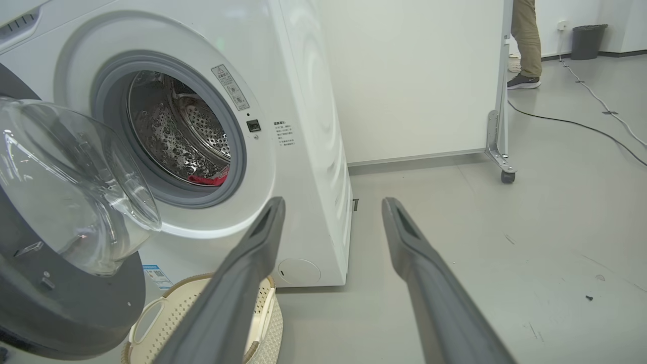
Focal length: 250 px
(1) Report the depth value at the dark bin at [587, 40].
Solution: 1.948 m
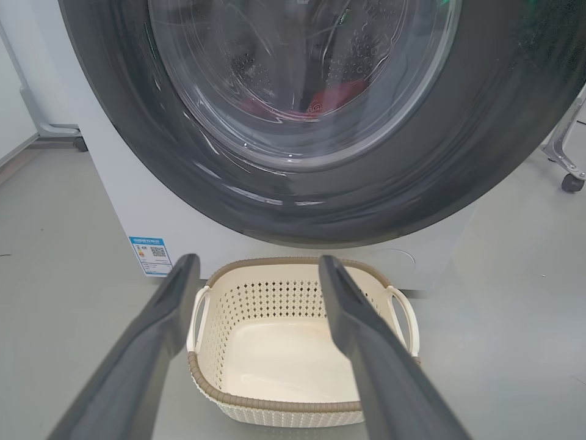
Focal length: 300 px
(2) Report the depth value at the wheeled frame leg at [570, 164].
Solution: 0.986 m
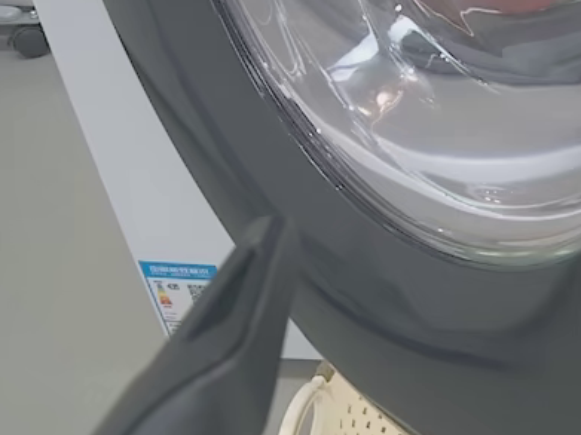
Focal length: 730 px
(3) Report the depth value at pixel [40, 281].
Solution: 0.845 m
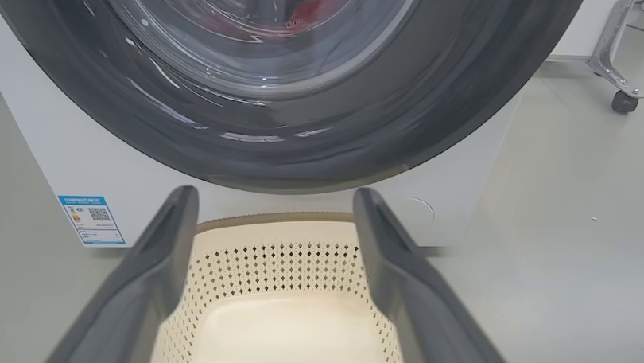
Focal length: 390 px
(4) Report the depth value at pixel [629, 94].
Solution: 0.982 m
